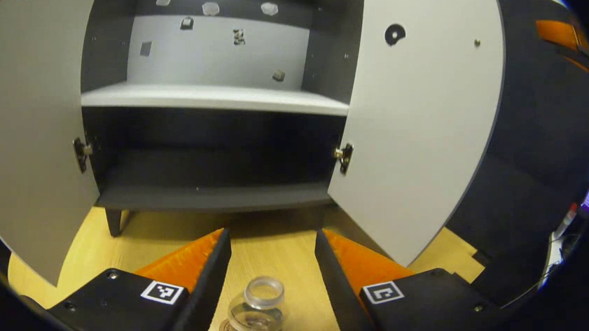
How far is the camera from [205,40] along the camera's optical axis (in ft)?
1.385

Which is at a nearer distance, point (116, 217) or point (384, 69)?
point (384, 69)

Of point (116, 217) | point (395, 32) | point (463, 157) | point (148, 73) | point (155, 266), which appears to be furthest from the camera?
point (148, 73)

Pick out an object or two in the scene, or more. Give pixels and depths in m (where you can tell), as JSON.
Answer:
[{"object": "small clear bottle", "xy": [258, 308]}, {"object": "cabinet shelves", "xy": [215, 96], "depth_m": 0.285}]

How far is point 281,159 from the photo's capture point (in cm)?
52.0

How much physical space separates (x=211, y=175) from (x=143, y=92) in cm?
21.9

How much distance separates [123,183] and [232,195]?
207 mm

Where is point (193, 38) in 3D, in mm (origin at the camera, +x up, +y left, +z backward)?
(336, 235, -408)

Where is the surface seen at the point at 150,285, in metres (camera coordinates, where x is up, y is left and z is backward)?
(-0.059, 0.055, -0.065)

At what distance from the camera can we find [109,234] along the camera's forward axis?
0.326 metres

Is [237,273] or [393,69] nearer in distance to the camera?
[393,69]

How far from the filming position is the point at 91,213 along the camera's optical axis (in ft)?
1.136

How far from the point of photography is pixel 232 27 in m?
0.425

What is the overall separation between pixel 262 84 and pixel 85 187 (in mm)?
476

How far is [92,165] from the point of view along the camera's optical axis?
9.75 inches

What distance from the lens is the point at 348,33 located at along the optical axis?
1.160ft

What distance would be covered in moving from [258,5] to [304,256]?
2.167 ft

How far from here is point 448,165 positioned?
0.672ft
